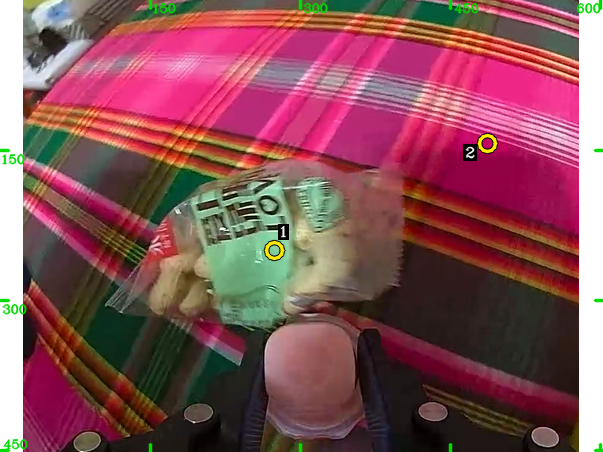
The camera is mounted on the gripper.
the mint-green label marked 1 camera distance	0.12 meters
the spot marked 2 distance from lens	0.17 meters
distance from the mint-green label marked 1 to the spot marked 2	0.12 meters
